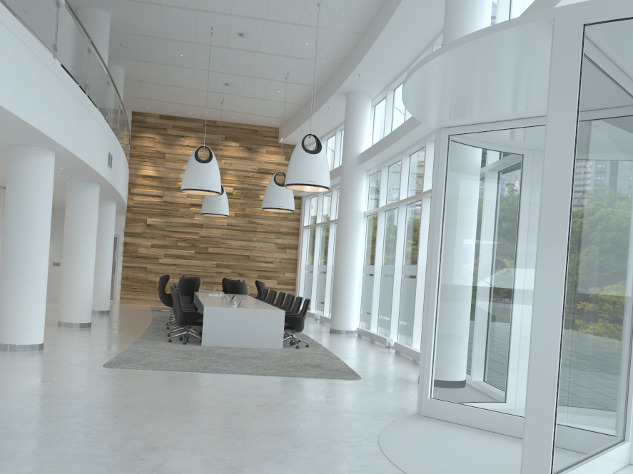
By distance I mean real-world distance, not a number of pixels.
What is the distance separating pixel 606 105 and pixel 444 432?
354cm

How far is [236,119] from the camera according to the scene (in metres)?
22.6

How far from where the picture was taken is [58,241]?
21855 mm

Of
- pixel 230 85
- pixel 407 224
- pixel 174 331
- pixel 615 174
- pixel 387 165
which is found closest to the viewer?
pixel 615 174

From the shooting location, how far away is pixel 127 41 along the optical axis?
15.6 m

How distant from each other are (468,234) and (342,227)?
31.3 ft

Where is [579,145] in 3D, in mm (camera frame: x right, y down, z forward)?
(1572, -543, 3800)

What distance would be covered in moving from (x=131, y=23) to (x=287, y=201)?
5482mm

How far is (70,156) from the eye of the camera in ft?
34.3

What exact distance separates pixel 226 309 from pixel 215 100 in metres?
10.4

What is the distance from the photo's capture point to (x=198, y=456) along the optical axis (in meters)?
4.76

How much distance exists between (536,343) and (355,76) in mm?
12130

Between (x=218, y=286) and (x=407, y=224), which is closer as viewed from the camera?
(x=407, y=224)

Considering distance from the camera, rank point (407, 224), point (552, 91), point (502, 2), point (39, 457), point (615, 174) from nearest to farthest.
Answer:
point (615, 174) < point (552, 91) < point (39, 457) < point (502, 2) < point (407, 224)

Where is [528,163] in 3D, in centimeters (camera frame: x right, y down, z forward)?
(208, -72, 624)

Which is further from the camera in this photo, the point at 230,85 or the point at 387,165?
the point at 230,85

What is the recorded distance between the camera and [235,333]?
11613 mm

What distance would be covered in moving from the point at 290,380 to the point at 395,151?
715 centimetres

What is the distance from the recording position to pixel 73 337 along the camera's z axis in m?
11.6

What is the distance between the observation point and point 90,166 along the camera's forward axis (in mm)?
11444

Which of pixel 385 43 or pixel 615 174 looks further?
pixel 385 43

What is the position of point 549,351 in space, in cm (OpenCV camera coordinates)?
(141, 69, 376)

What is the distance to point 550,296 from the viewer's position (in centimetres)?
379
